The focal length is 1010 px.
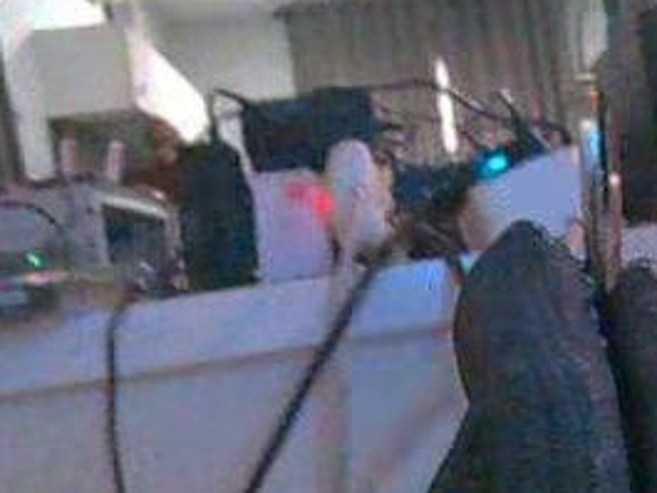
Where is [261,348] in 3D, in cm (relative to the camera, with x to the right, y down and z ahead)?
(-3.3, 5.3, 53.0)

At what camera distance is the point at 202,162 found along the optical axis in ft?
1.98

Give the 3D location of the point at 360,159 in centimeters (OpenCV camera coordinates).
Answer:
(1.9, -4.7, 55.5)

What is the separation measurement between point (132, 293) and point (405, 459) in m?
0.17

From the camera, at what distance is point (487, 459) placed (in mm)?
66

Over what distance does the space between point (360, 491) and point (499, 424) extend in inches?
18.88

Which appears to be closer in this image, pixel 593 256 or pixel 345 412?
pixel 593 256

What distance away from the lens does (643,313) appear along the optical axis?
0.09m

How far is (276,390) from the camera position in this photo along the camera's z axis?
0.53 meters

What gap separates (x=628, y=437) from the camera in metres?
0.07

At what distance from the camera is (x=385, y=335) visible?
532 mm

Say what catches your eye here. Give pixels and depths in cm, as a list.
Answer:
- thin metal utensil [591,182]: 10.2 cm

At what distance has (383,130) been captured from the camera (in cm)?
60.0

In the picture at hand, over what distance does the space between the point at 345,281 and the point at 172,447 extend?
0.399 feet

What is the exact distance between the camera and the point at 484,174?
20.96 inches

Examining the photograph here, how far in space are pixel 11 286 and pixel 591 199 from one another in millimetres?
434
